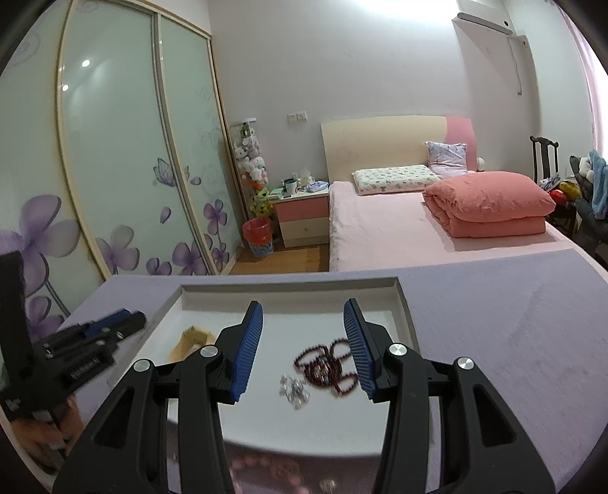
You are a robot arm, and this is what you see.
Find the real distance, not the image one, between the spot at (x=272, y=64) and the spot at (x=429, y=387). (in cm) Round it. 235 centimetres
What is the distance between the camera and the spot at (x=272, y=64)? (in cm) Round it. 165 centimetres
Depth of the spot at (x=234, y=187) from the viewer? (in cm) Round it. 211 centimetres
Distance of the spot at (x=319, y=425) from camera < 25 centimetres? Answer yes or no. yes
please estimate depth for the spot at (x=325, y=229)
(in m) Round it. 1.95 metres
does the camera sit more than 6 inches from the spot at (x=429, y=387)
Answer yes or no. no
